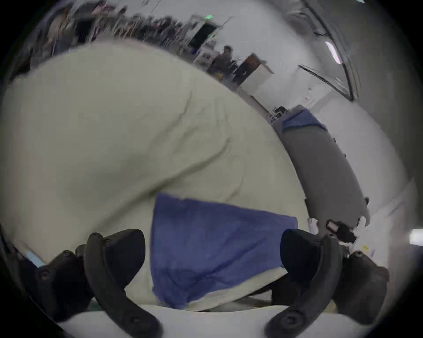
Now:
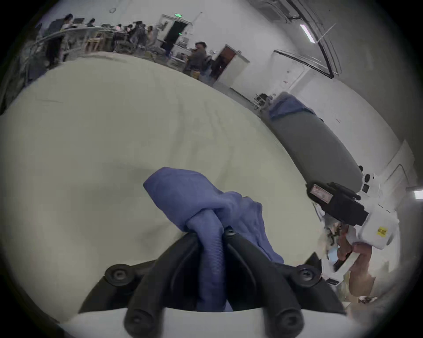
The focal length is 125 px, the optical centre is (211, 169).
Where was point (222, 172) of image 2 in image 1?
[212, 157]
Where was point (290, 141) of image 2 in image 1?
[298, 153]
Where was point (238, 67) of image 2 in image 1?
[262, 77]
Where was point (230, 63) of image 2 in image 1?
[254, 71]
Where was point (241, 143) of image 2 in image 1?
[242, 140]
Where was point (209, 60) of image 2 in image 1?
[233, 65]
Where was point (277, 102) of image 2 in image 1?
[292, 114]
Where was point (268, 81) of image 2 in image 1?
[289, 96]
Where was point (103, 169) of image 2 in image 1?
[106, 126]
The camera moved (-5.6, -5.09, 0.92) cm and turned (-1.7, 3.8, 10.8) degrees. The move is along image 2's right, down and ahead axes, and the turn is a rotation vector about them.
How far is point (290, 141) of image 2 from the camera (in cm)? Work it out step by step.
Same point in image 1: (298, 153)
Lens distortion: too large to triangulate
Depth ≈ 110.1 cm
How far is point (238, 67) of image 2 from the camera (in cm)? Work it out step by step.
Same point in image 1: (262, 77)
Lens distortion: too large to triangulate
Depth ≈ 533.0 cm
